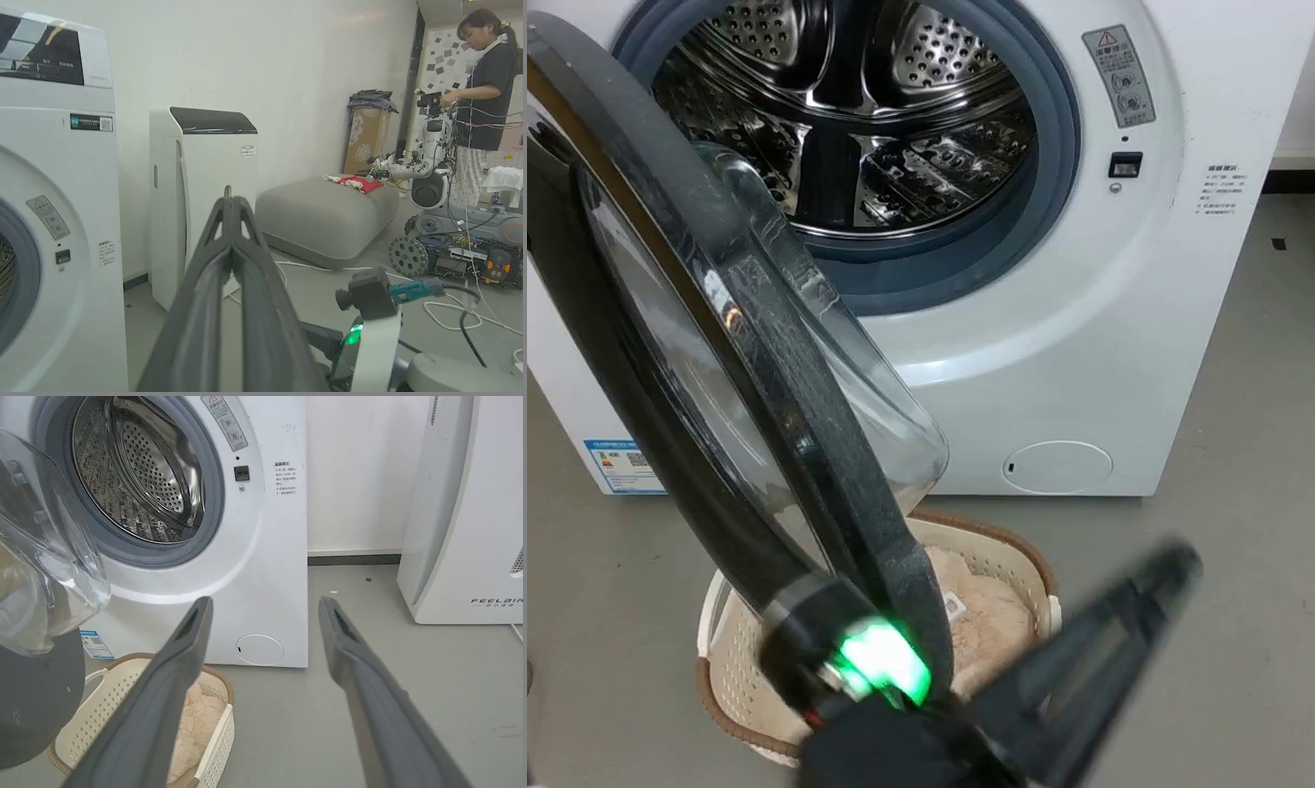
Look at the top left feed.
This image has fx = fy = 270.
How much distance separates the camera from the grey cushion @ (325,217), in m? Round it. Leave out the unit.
1.43
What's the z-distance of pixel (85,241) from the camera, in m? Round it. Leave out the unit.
0.44
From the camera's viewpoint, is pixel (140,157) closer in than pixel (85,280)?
nope
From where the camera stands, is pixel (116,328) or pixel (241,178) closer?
pixel (116,328)
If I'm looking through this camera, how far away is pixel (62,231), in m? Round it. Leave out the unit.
0.41
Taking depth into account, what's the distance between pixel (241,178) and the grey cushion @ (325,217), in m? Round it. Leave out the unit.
0.63
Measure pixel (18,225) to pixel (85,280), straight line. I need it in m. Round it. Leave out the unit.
0.15
